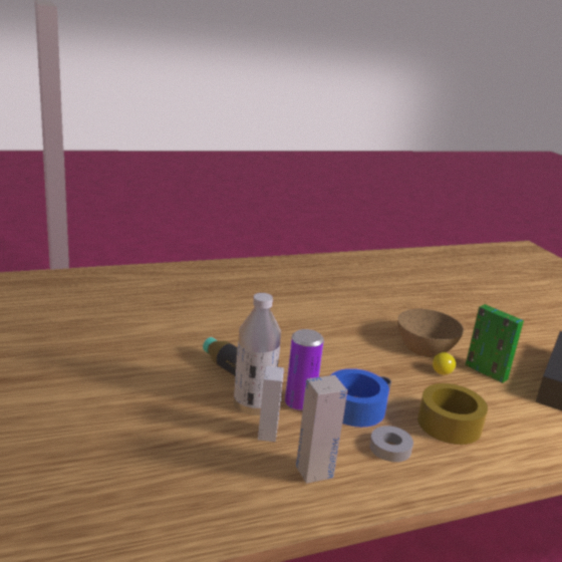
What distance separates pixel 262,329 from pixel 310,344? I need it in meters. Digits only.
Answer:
0.085
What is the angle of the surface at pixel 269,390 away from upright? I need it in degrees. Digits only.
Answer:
0
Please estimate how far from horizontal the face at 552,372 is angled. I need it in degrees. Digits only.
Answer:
1
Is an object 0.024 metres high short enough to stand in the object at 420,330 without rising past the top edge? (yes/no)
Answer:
yes
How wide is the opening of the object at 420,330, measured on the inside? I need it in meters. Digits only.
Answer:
0.130
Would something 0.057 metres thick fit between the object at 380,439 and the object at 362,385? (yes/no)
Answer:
no
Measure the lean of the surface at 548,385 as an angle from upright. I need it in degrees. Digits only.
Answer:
0
